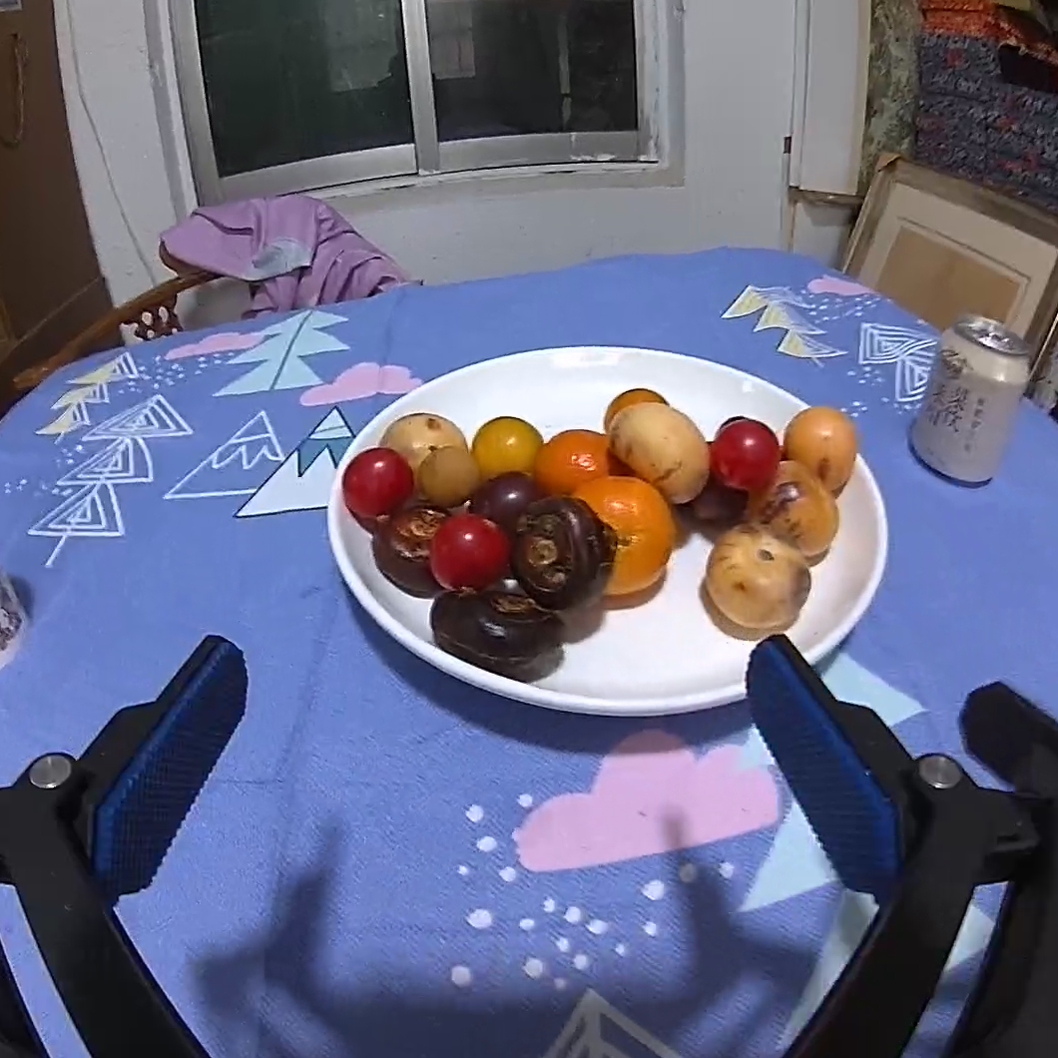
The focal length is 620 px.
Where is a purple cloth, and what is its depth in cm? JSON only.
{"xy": [301, 258], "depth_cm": 97.4}
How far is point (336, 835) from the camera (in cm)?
17.7
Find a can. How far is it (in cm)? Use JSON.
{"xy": [961, 429], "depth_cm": 28.0}
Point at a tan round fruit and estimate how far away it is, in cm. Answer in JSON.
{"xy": [656, 442], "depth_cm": 23.6}
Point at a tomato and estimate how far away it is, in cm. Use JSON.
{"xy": [379, 483], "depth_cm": 26.1}
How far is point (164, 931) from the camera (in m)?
0.14
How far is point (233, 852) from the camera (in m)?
0.17
